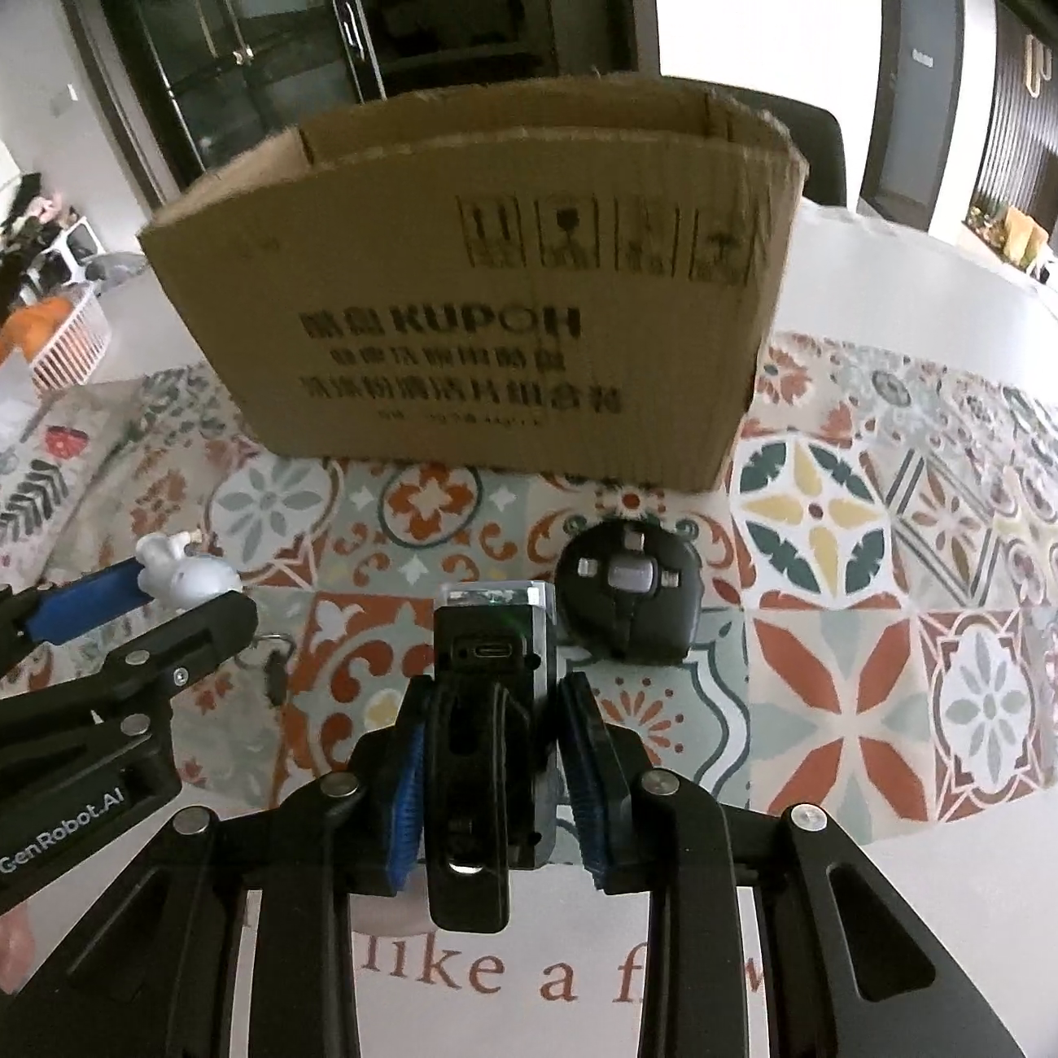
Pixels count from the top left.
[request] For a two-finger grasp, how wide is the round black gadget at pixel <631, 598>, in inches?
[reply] ~2.1 inches
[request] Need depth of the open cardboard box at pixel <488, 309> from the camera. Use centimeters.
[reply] ~14.6 centimeters
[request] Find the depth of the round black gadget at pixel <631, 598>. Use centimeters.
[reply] ~16.6 centimeters
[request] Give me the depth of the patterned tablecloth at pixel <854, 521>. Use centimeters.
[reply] ~19.4 centimeters
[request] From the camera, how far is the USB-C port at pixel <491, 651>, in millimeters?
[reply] ~109 millimeters
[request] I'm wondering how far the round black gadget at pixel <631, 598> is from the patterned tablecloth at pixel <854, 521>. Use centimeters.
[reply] ~13.1 centimeters
